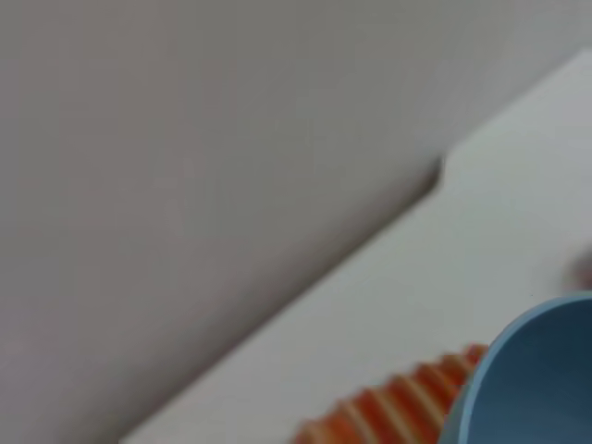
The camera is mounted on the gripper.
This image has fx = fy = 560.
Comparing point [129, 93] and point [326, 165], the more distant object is point [326, 165].
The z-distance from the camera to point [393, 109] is 388 mm.
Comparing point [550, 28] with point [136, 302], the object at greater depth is point [550, 28].
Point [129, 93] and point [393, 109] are 206 mm apart.
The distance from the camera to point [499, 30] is 437 mm.
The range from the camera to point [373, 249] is 410 mm.
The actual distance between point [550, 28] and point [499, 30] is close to 97 mm.
